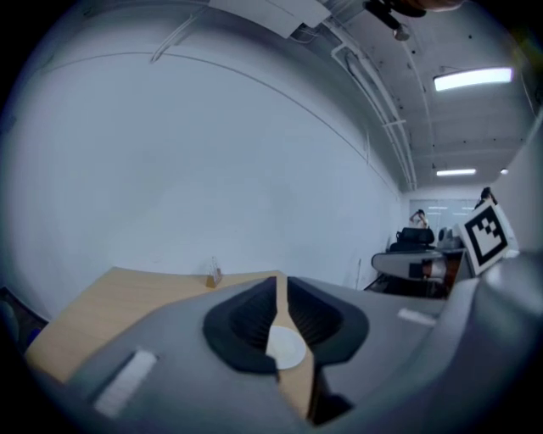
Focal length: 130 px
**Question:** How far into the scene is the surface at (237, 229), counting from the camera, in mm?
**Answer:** That's 715 mm.

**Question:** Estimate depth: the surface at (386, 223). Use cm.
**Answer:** It's roughly 217.4 cm from the lens.

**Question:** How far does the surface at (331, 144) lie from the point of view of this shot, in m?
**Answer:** The depth is 1.160 m.

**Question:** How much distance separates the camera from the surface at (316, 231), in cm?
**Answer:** 105.5 cm.

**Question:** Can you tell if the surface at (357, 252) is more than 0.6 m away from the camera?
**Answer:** Yep

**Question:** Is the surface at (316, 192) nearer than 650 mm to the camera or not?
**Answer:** Nope

